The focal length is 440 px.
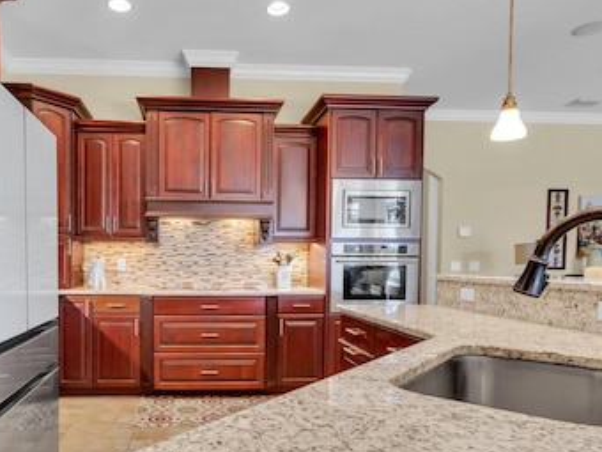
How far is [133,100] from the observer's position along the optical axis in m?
3.84

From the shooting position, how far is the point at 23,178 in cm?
148

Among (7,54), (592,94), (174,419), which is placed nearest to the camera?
(174,419)

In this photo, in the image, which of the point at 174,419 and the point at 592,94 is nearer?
the point at 174,419

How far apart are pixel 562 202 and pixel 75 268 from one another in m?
5.50

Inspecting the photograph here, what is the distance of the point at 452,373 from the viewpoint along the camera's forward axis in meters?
1.29

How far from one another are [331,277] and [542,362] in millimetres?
2317

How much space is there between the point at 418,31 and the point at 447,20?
20 cm

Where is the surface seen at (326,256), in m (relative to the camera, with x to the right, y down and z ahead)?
(0.16, 0.26, 3.58)

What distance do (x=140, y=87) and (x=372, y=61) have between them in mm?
2044

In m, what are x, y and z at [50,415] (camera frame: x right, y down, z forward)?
(-1.07, 0.80, 1.62)

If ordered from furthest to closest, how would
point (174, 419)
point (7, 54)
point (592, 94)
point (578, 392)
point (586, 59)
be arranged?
point (592, 94) → point (586, 59) → point (7, 54) → point (174, 419) → point (578, 392)

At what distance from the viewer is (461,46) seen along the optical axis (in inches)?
160

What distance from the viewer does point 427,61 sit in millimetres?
4297

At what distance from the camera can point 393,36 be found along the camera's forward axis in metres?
3.75

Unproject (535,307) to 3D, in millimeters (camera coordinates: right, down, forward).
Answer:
(858, 328, 1880)

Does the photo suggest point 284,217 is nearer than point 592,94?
Yes

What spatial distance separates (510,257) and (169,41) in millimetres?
4454

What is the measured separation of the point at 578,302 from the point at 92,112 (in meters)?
3.70

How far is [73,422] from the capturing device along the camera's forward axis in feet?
8.51

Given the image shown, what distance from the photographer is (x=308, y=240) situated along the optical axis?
3906mm

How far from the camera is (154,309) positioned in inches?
125
